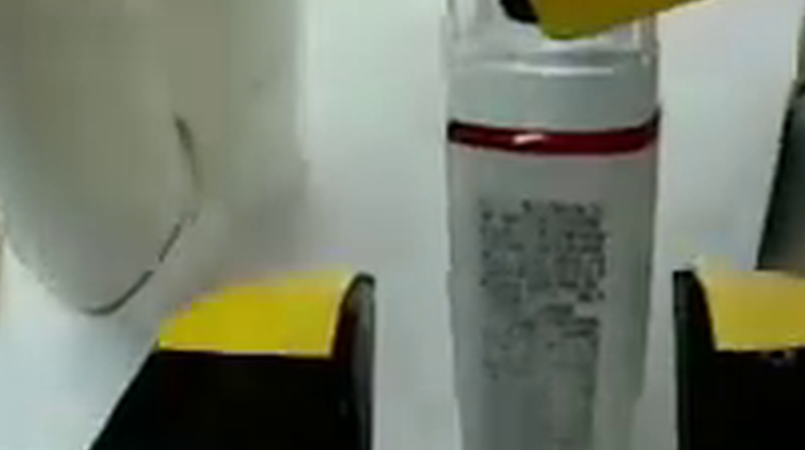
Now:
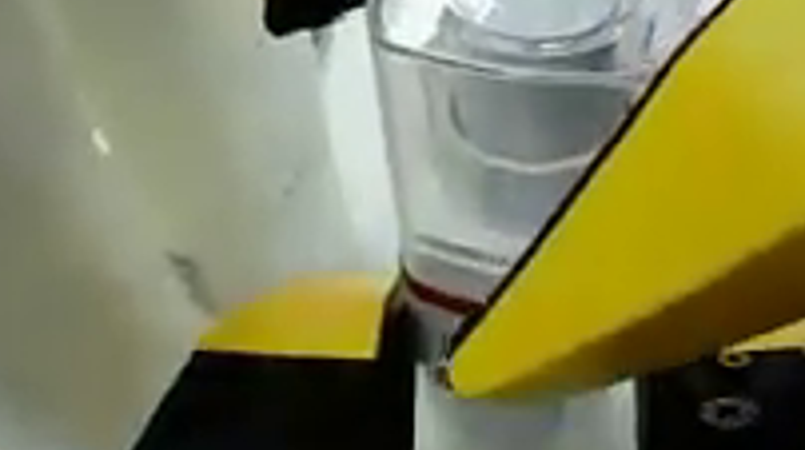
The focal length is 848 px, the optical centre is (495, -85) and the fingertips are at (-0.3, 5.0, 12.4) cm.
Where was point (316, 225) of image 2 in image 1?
[274, 118]
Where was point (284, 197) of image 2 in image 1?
[256, 87]
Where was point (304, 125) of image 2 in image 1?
[281, 35]
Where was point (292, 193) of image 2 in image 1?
[262, 86]
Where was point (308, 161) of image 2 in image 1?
[277, 65]
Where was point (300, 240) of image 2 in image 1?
[262, 130]
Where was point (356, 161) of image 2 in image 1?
[318, 67]
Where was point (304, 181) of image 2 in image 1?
[271, 79]
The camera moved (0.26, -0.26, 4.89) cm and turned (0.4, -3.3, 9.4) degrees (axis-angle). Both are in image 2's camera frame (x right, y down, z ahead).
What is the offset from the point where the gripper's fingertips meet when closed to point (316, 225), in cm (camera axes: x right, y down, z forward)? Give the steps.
Same point in image 1: (274, 118)
Lens distortion: too large to triangulate
Depth: about 14.6 cm
Right of the camera: about -3.3 cm
Down from the camera: about 5.7 cm
From the fingertips = (right, down, depth) - fingertips = (-3.3, 5.7, 14.6) - (-0.3, 5.0, 12.4) = (-3.0, 0.7, 2.2) cm
If I closed now, would that point be between the fingertips? no
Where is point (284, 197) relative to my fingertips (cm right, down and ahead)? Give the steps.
Same point in image 1: (256, 87)
Lens distortion: too large to triangulate
Depth: about 13.3 cm
Right of the camera: about -3.5 cm
Down from the camera: about 4.7 cm
From the fingertips = (right, down, depth) - fingertips = (-3.5, 4.7, 13.3) - (-0.3, 5.0, 12.4) = (-3.2, -0.3, 0.9) cm
If I closed now, would that point be between the fingertips? maybe
